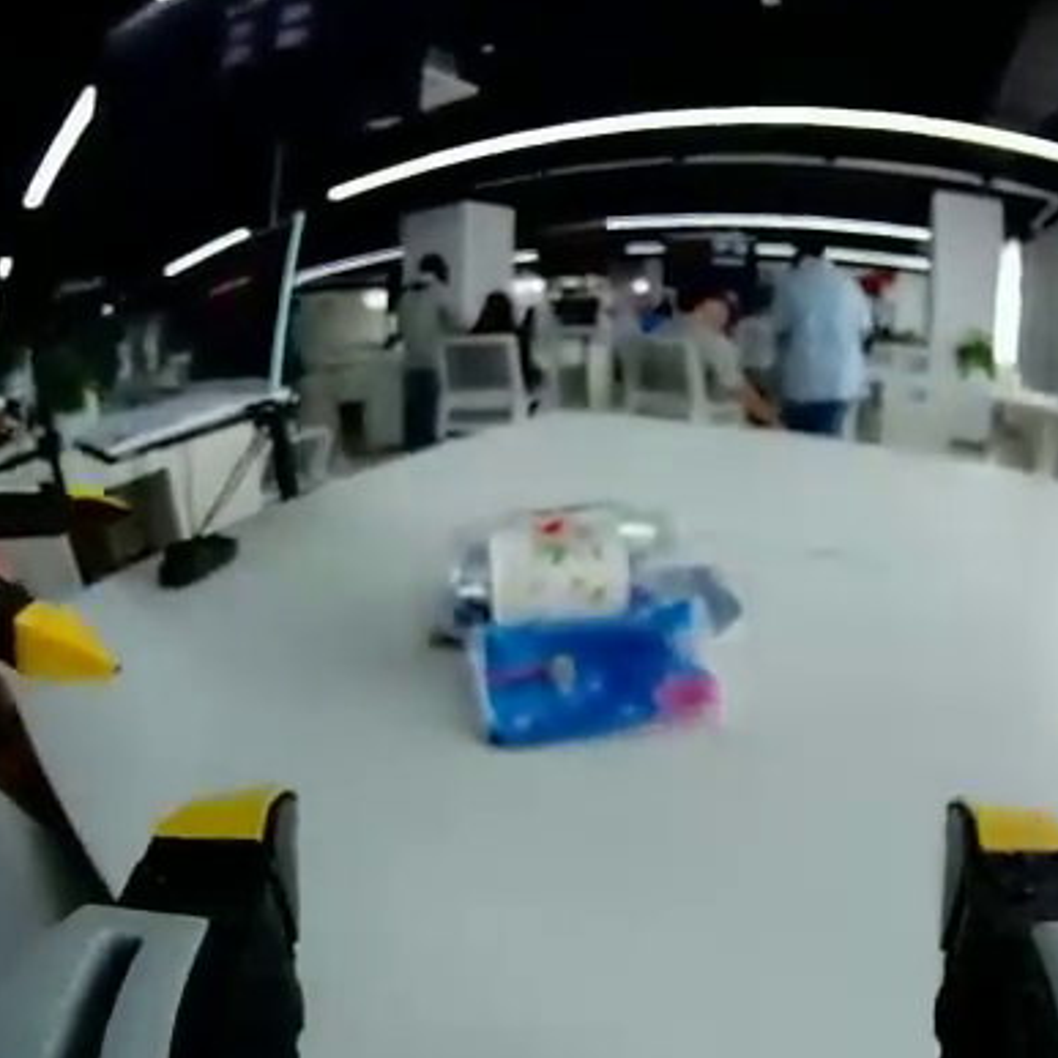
<question>What is the longest measurement of the blue wet-wipe packet @ <559, 682>?</question>
<answer>12.8 centimetres.</answer>
<question>The blue wet-wipe packet @ <559, 682> is how far from the camera?</question>
<answer>33.0 centimetres.</answer>
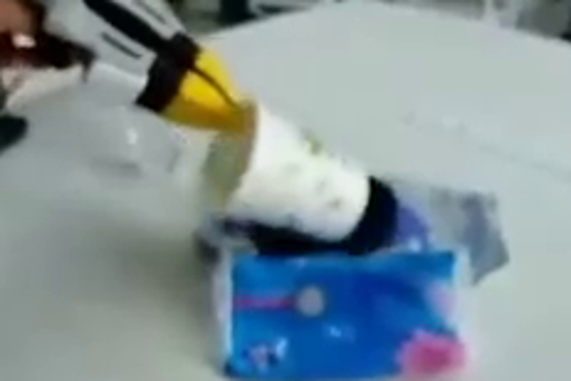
<question>What is the longest measurement of the paper cup?</question>
<answer>9.6 centimetres.</answer>
<question>The blue tissue pack is how far from the camera?</question>
<answer>29.1 centimetres.</answer>
